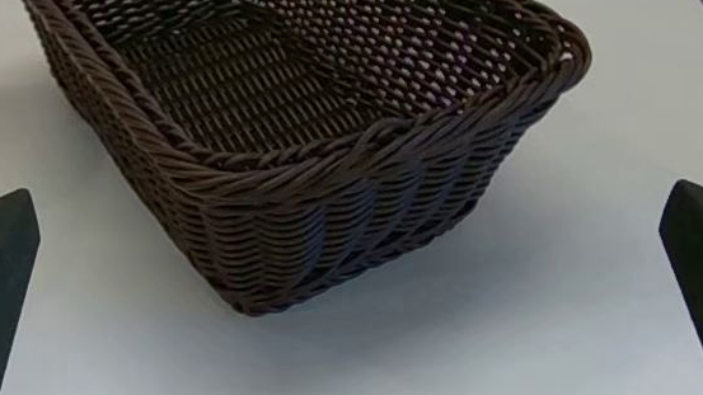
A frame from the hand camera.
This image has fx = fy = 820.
Order the point at 305,85 and the point at 41,283 by distance to the camera: which is closest?
A: the point at 41,283
B: the point at 305,85
Answer: A: the point at 41,283
How do the point at 371,130 and the point at 634,226 compare, which is closer to the camera?
A: the point at 634,226
B: the point at 371,130
Answer: B: the point at 371,130
Is the separation between the point at 259,229 and the camera under 50 centimeters?
A: Yes
B: No
Answer: A: Yes
Length of the straight line joining the point at 305,85 and the point at 476,273?
A: 4 centimeters
B: 10 centimeters
C: 6 centimeters
D: 17 centimeters
Answer: D: 17 centimeters
the point at 476,273 further than 20 centimeters from cam
A: No
B: Yes
Answer: B: Yes
What's the straight distance from the point at 41,283 over to the point at 259,229?
A: 7 centimeters
B: 12 centimeters
Answer: B: 12 centimeters
